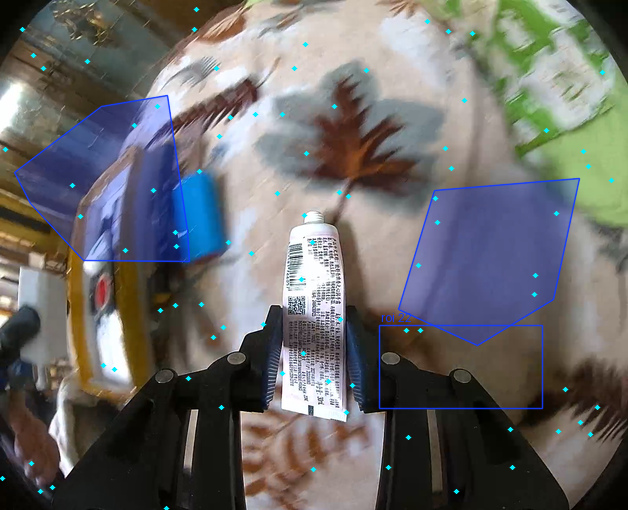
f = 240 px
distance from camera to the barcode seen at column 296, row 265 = 12.1 cm.
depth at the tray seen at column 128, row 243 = 18.9 cm.
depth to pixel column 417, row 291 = 11.2 cm.
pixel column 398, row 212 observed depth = 12.3 cm.
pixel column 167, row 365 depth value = 18.1 cm.
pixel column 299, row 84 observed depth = 17.4 cm.
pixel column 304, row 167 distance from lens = 15.5 cm.
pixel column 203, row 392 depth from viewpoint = 6.0 cm.
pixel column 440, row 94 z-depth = 12.1 cm.
